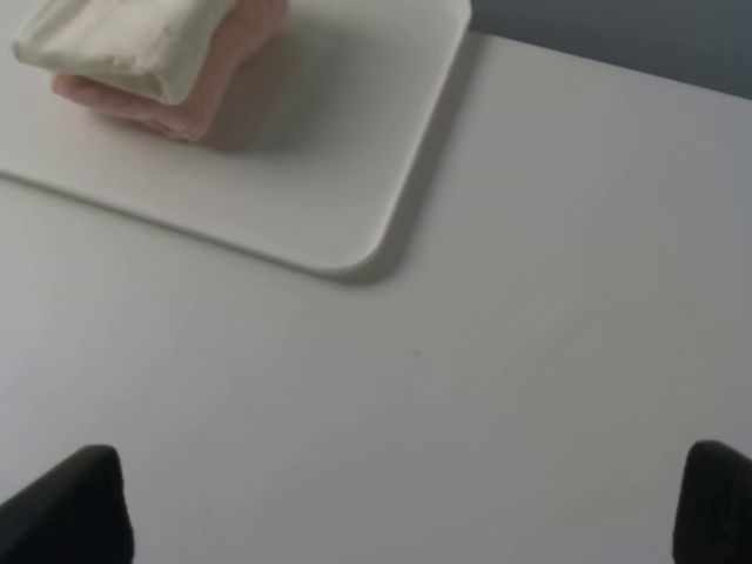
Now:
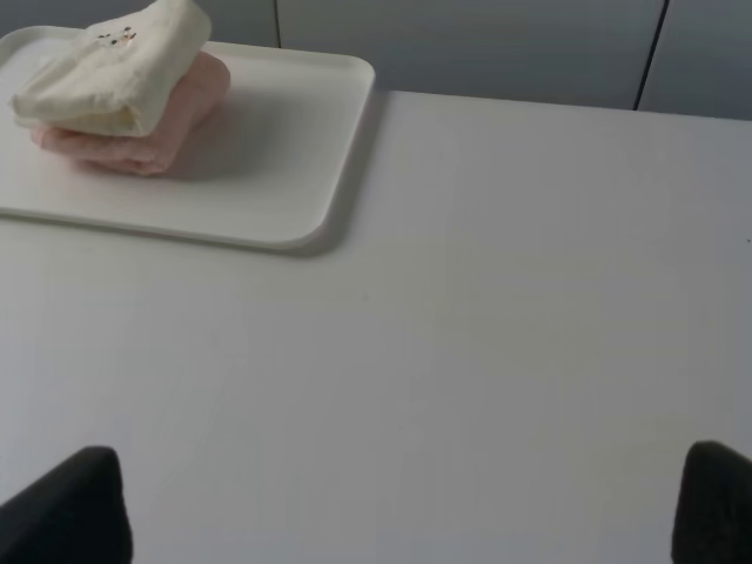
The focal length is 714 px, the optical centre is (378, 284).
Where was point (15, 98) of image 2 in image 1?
[17, 44]
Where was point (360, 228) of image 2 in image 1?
[422, 252]
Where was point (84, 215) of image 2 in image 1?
[102, 193]
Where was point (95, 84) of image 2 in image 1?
[115, 35]
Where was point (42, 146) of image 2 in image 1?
[54, 91]
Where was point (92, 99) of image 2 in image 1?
[110, 61]
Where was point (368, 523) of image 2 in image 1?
out of view
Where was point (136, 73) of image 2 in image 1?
[165, 29]
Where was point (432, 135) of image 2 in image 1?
[529, 116]
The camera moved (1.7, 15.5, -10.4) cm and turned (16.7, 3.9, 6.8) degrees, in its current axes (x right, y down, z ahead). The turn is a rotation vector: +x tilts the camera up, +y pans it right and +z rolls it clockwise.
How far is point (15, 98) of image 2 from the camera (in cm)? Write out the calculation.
Match in image 1: (17, 44)
Lens distortion: small
Corrected for the turn = (17, 44) rotated by (-16.7, -3.9, -6.8) degrees = (-42, 302)
Shift in y = 302 - 98 = 204 px
Pixels from centre = 302 - 284 = 18 px
Depth = (focal length * move down - pixels from centre * move ahead) / shift = (714 * 15.5 - 18 * (-10.4)) / 204 = (11067 - (-187.2)) / 204 = 11254.2 / 204 = 55.2 cm
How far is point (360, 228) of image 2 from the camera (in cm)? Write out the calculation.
Match in image 1: (422, 252)
Lens distortion: small
Corrected for the turn = (422, 252) rotated by (-16.7, -3.9, -6.8) degrees = (382, 461)
Shift in y = 461 - 228 = 233 px
Pixels from centre = 461 - 284 = 177 px
Depth = (focal length * move down - pixels from centre * move ahead) / shift = (714 * 15.5 - 177 * (-10.4)) / 233 = (11067 - (-1840.8)) / 233 = 12907.8 / 233 = 55.4 cm
